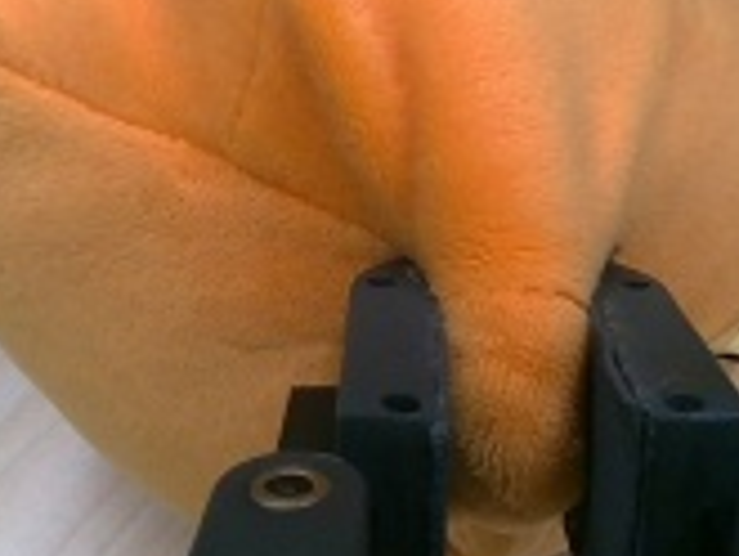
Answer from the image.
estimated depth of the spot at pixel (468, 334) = 0.090 m
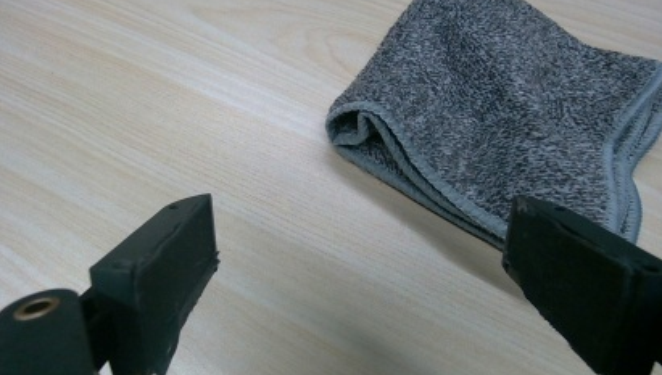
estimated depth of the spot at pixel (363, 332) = 0.141 m
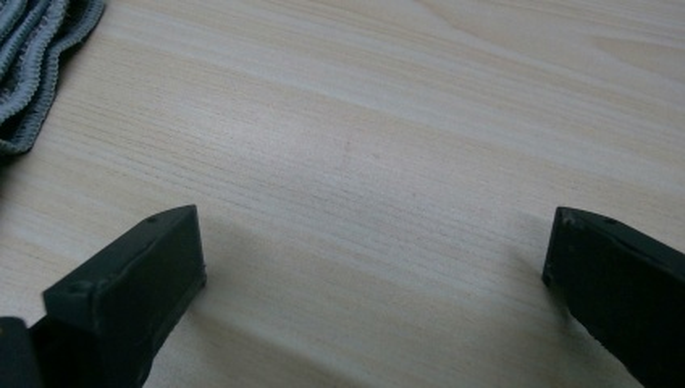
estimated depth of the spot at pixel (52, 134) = 0.120 m
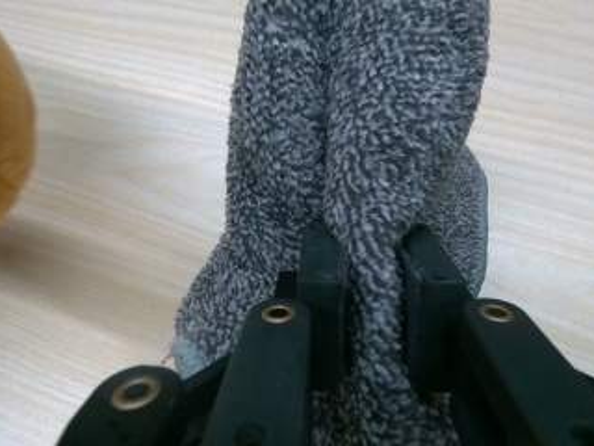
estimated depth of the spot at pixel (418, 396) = 0.079 m
